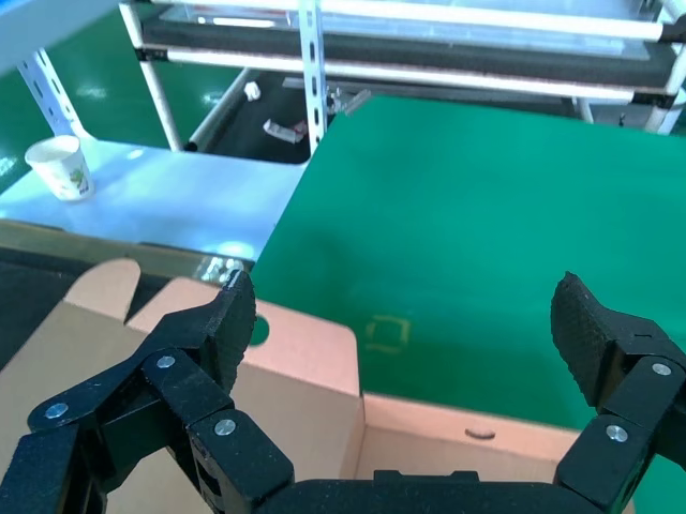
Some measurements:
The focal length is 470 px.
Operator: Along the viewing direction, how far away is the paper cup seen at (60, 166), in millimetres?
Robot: ~716 mm
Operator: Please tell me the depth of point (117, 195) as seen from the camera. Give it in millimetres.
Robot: ~767 mm
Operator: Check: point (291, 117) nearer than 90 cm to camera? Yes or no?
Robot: no
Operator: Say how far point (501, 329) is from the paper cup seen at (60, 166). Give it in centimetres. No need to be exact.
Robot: ~67 cm
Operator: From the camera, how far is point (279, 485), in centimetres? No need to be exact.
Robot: ~8 cm
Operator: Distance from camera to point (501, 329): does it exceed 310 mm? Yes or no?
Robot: yes
